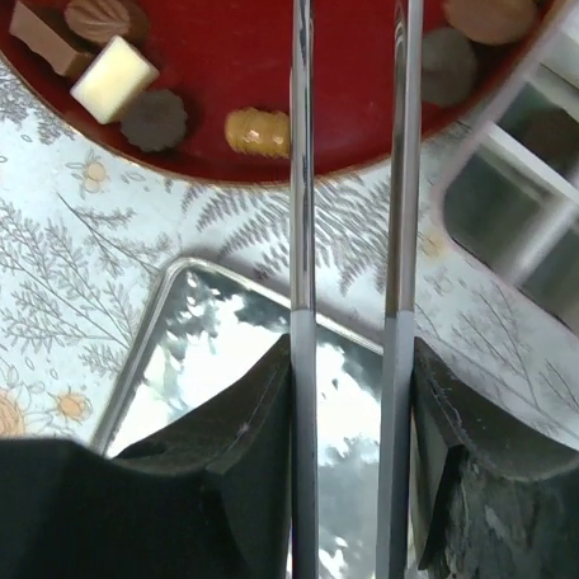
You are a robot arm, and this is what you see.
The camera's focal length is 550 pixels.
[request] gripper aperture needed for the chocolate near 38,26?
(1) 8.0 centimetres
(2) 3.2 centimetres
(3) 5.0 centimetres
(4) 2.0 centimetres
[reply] 4
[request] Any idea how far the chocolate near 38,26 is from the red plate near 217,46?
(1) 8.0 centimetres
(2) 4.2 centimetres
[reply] 1
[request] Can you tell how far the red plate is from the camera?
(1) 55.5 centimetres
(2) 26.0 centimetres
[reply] 2
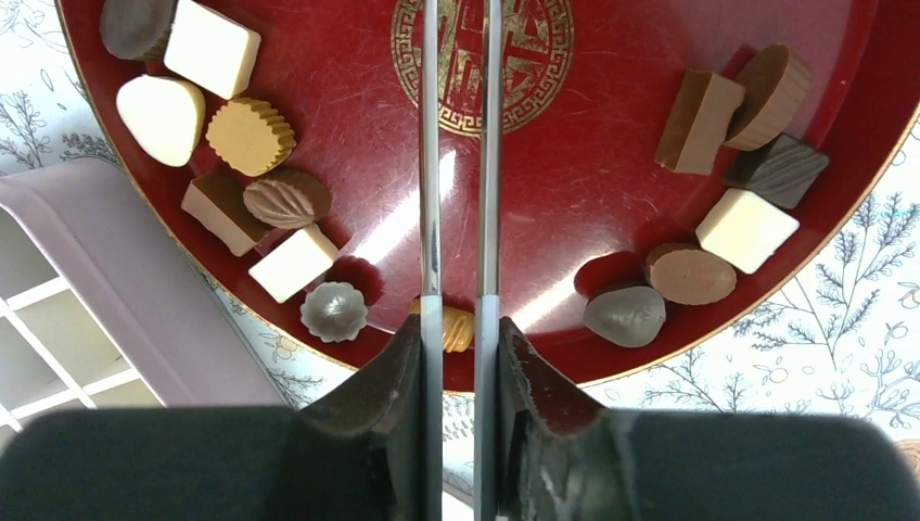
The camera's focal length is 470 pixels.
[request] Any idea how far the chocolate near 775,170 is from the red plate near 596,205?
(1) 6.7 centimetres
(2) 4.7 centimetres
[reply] 1
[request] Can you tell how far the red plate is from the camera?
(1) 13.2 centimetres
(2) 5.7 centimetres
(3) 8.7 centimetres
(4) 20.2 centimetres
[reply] 4
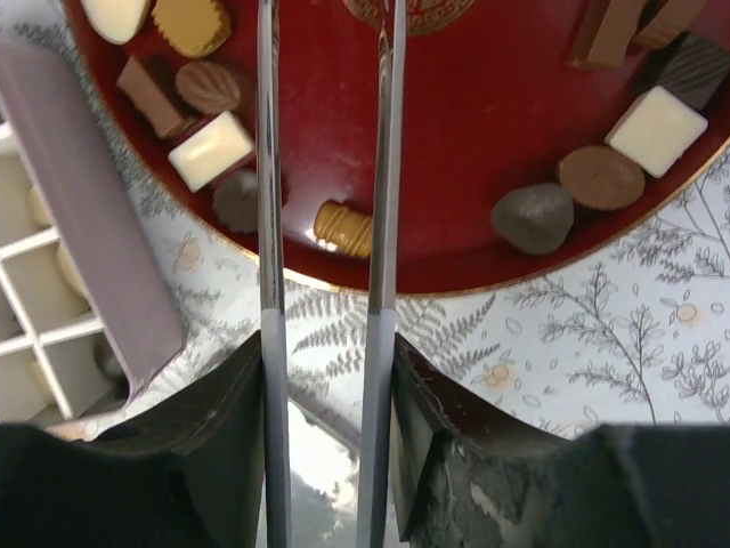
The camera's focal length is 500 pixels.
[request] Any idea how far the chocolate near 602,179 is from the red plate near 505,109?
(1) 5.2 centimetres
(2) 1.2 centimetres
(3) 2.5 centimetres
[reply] 1
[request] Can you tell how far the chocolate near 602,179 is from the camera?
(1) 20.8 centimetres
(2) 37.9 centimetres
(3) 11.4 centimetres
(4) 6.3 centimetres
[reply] 1
